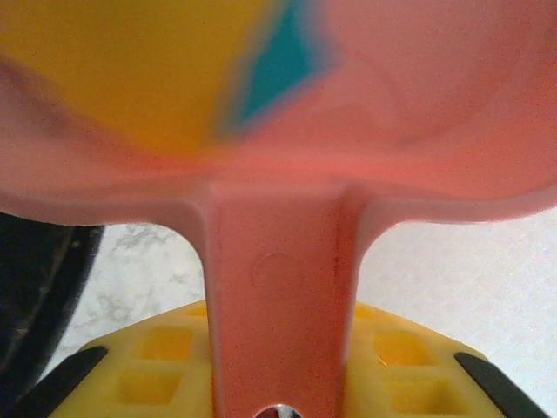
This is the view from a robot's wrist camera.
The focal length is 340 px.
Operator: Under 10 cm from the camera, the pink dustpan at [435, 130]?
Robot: yes
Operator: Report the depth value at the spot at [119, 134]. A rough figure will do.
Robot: approx. 8 cm
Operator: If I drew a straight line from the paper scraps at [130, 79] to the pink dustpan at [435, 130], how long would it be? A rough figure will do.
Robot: approx. 7 cm
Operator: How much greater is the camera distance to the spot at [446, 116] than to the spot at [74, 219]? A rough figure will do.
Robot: approx. 2 cm
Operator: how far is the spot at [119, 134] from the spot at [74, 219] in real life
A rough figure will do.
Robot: approx. 3 cm
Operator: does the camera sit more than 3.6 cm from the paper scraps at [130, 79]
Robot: yes
